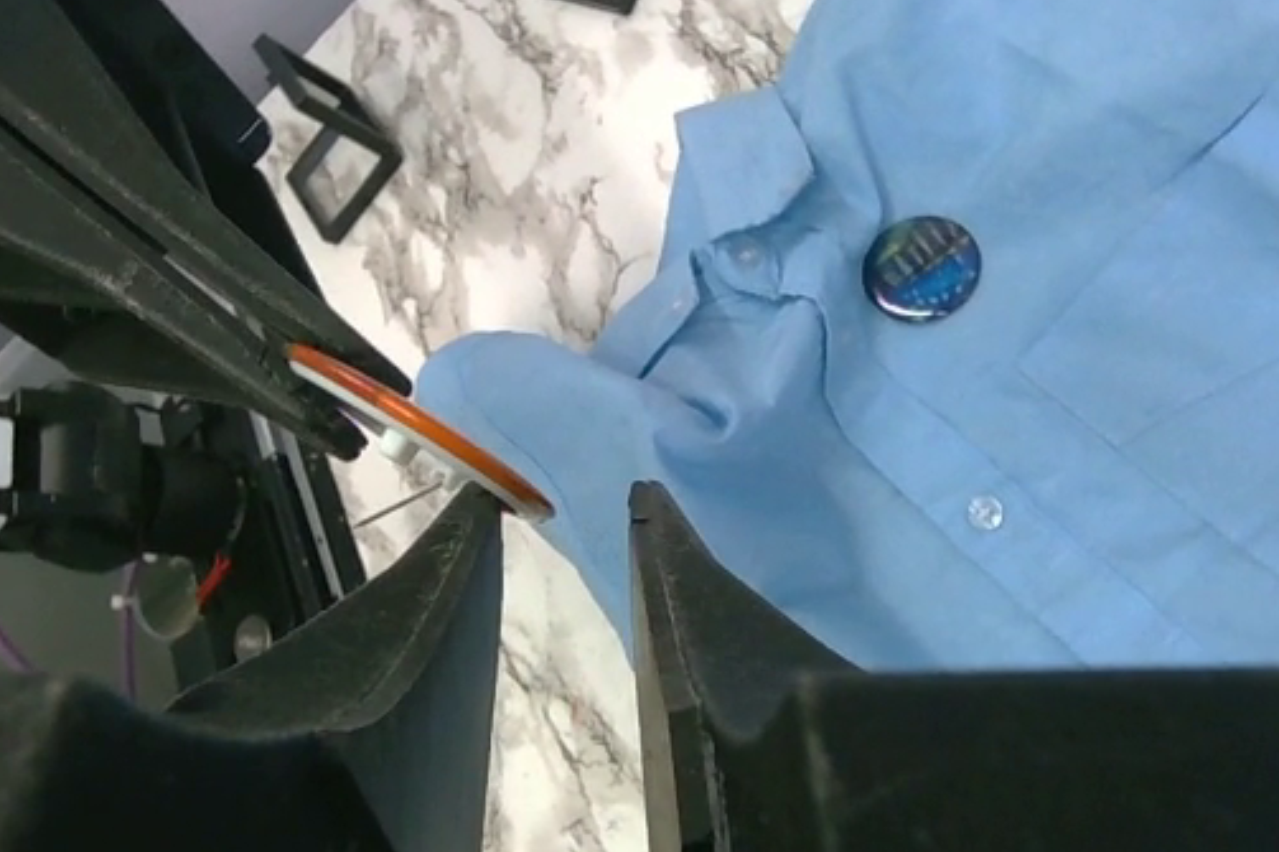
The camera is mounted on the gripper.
Measured horizontally, which side edge of the photo is a shorter distance from the orange-rimmed round badge: right or left?
a. left b. right
-> a. left
Is the strip of image to the left of the blue shirt at pixel (x=1142, y=456) narrower than the strip to its right?
a. yes b. no
-> b. no
The orange-rimmed round badge gets reached by a sideways scan starting at the image centre if the scan goes which way, left or right?
a. left b. right
-> a. left
Would the horizontal pixel coordinate of the centre be larger than that of the blue shirt at pixel (x=1142, y=456)?
a. no b. yes
-> a. no
